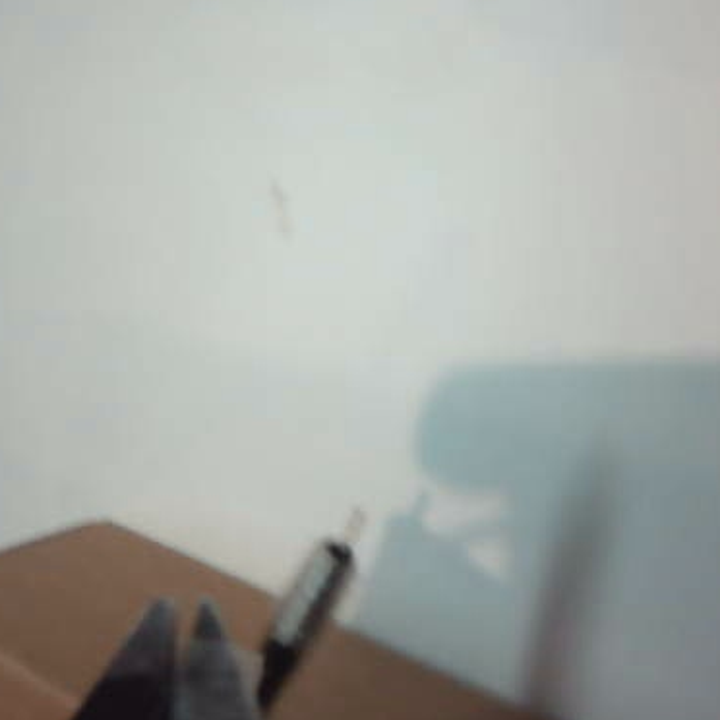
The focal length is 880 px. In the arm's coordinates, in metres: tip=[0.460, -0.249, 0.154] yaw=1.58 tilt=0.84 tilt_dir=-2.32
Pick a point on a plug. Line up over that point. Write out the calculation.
Plug: pixel (310, 599)
Going straight down, the gripper lands at: (567, 486)
Offset right in the picture ≈ -0.018 m
Offset up in the picture ≈ -0.012 m
Picture right, in the arm's axes = (cos(yaw), sin(yaw)) = (cos(1.58), sin(1.58)) = (-0.009, 1.000)
Picture up, in the arm's axes = (-sin(yaw), cos(yaw)) = (-1.000, -0.009)
Move = offset right * picture right + offset up * picture up = -0.018 * (-0.009, 1.000) + (-0.012) * (-1.000, -0.009) = (0.012, -0.018) m
New position = tip + move = (0.460, -0.249) + (0.012, -0.018) = (0.472, -0.267) m
Length of the move = sqrt(0.012^2 + (-0.018)^2) = 0.022 m
Lined up before the move (within 0.02 m)? 0.022 >= 0.02, so no
